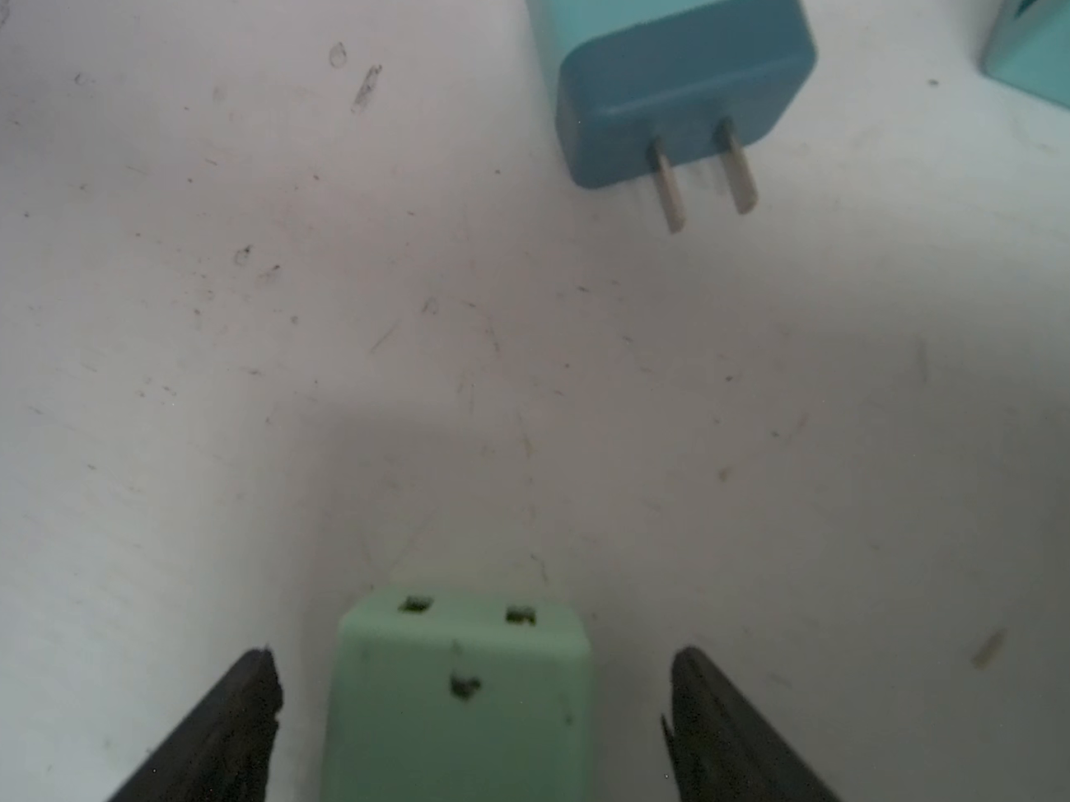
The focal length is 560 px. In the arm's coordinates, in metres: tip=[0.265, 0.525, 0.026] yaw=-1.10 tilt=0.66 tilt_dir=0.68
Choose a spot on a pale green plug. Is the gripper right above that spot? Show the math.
Pale green plug: pixel (460, 729)
Where the gripper would land: (467, 675)
Gap right in the image ≈ 0.000 m
Gap up in the image ≈ -0.004 m
Image right, in the arm's axes = (cos(yaw), sin(yaw)) = (cos(-1.10), sin(-1.10)) = (0.454, -0.891)
Image up, in the arm's axes = (-sin(yaw), cos(yaw)) = (0.891, 0.454)
Move = gap right * image right + gap up * image up = 0.000 * (0.454, -0.891) + (-0.004) * (0.891, 0.454) = (-0.004, -0.002) m
New position = tip + move = (0.265, 0.525) + (-0.004, -0.002) = (0.261, 0.523) m
Length of the move = sqrt((-0.004)^2 + (-0.002)^2) = 0.004 m
Lined up (within 0.02 m)? 0.004 < 0.02, so yes
